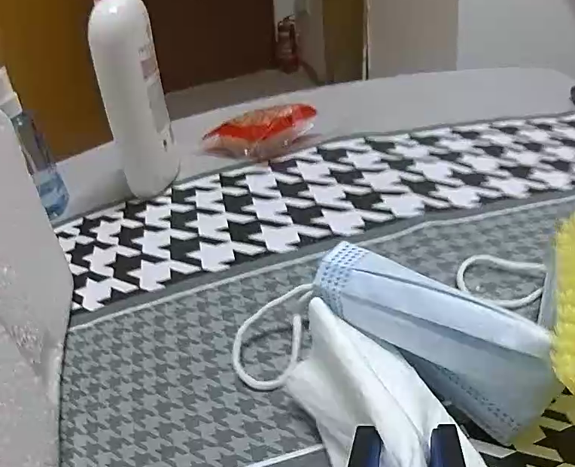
depth from camera for the spot at (277, 334)
Report lengths in centimetres. No need to be exact. Number only. -> 19
How far into the scene is the spot at (400, 280), counting from the camera? Report lengths in centimetres. No need to be exact. Number only. -> 14
The spot at (288, 176) and the spot at (292, 282): which of them is farther from the lens? -> spot at (288, 176)
What's the depth to the spot at (343, 131)? Report lengths in centimetres. No need to be exact. Number only. -> 36
What is the depth value of the spot at (419, 148)? Report lengths in centimetres. No need to be exact. Number only. -> 32
Estimate depth: the spot at (407, 58). Report lengths in centimetres. No need to be exact. Number only. -> 158
